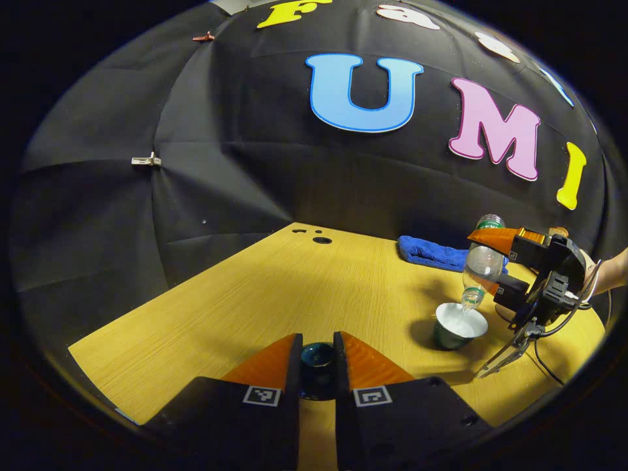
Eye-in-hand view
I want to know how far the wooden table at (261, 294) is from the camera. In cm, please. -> It's about 31.4 cm away.
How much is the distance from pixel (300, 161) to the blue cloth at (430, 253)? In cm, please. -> They're about 49.6 cm apart.
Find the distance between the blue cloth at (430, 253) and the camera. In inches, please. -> Depth: 20.6 in.
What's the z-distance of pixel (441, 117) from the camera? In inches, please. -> Close to 16.2 in.
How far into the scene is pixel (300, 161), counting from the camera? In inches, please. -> Around 24.1 in.
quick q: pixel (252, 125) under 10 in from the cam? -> No
